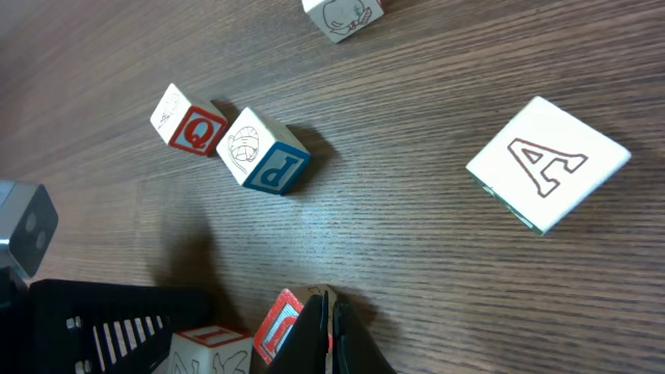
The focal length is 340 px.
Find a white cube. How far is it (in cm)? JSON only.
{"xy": [264, 155], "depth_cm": 15.7}
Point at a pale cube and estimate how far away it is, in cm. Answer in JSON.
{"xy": [211, 349], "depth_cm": 15.5}
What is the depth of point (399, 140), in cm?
15.5
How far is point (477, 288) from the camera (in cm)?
12.8
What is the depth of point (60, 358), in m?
0.14
